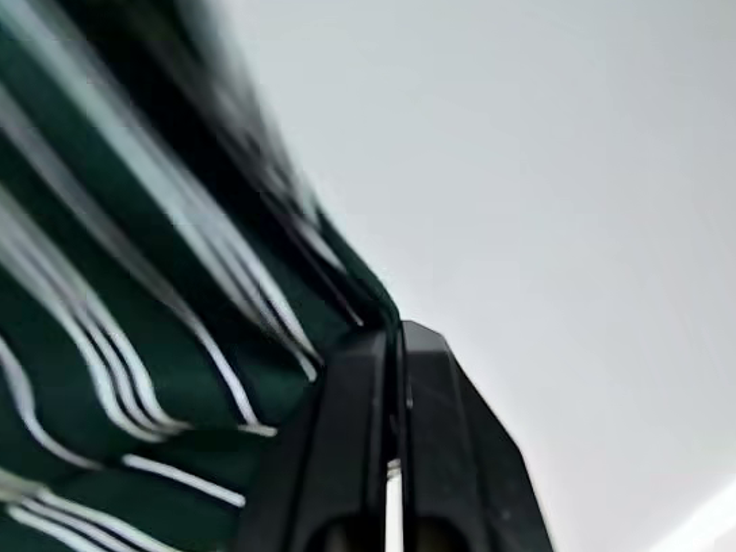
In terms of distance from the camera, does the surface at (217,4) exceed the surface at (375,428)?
yes
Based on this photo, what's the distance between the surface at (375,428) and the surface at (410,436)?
0.5 centimetres
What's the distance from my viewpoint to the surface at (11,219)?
13.0 centimetres
